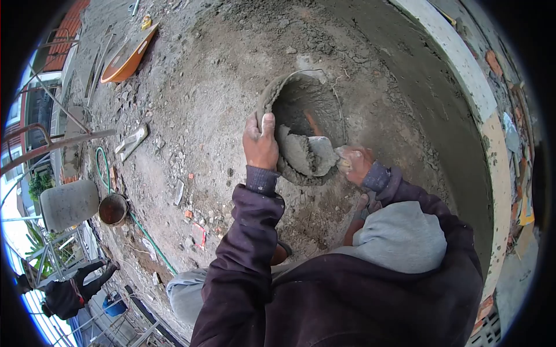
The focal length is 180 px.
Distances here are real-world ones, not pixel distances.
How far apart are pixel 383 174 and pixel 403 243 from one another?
16.5 cm

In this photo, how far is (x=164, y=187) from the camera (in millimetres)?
734

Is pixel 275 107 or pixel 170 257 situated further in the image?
pixel 170 257

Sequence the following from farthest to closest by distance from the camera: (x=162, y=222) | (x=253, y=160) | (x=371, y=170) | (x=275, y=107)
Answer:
(x=162, y=222)
(x=275, y=107)
(x=371, y=170)
(x=253, y=160)

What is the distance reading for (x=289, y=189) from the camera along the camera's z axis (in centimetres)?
57.1

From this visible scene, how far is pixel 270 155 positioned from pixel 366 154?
199mm

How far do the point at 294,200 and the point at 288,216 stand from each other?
0.059 meters

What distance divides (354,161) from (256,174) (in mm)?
196

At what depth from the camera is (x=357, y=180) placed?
33.8cm

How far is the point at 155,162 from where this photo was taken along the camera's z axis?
2.361ft

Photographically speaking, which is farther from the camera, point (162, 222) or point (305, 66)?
point (162, 222)

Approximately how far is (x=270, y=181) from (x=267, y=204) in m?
0.040

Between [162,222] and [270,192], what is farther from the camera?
[162,222]

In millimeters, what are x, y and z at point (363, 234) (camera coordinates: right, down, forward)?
(149, 80, 261)

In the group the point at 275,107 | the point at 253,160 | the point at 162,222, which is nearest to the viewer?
the point at 253,160

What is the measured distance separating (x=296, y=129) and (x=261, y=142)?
0.239 m

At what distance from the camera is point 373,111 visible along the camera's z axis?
0.455 m

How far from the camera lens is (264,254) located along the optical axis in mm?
303

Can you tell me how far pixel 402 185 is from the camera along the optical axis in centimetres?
29.0

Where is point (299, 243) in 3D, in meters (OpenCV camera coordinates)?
(0.091, 0.203, 0.611)

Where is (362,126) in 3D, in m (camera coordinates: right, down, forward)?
(0.275, -0.187, 0.481)

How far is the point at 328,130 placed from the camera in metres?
0.452

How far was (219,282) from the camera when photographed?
0.243 m
